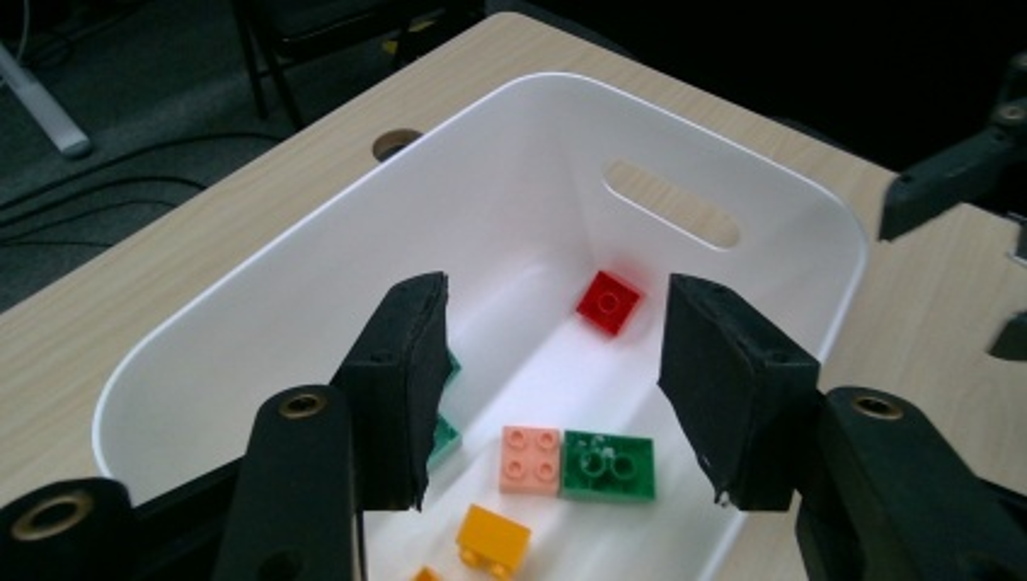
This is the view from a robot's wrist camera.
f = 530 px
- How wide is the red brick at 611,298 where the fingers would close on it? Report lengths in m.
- 0.031 m
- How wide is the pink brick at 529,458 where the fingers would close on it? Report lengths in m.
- 0.031 m
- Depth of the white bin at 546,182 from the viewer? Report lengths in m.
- 0.319 m
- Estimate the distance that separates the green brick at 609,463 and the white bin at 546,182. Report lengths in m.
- 0.165 m
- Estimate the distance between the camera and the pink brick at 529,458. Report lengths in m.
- 0.277 m
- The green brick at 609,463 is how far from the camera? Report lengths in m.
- 0.275 m
